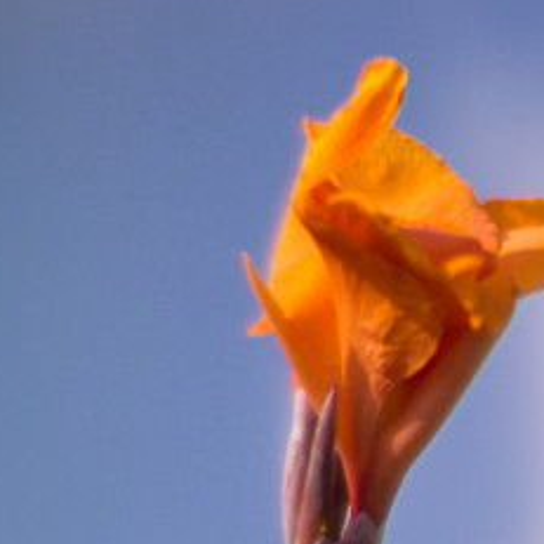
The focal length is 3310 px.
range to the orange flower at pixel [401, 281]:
29.5 in
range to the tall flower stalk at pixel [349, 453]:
29.9 in
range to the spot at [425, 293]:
29.6 in
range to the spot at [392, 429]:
30.3 in
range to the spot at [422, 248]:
29.3 in
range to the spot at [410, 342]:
29.8 in
